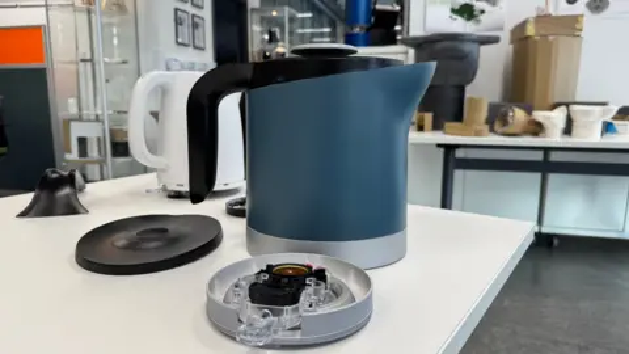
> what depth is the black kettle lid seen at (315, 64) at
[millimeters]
654 mm
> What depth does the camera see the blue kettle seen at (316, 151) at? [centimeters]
65.3 cm
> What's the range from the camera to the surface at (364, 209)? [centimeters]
66.6 cm
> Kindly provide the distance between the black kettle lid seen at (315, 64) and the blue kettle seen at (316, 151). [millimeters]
86 mm
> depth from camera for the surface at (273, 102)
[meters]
0.666 m
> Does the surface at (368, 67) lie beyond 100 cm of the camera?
no
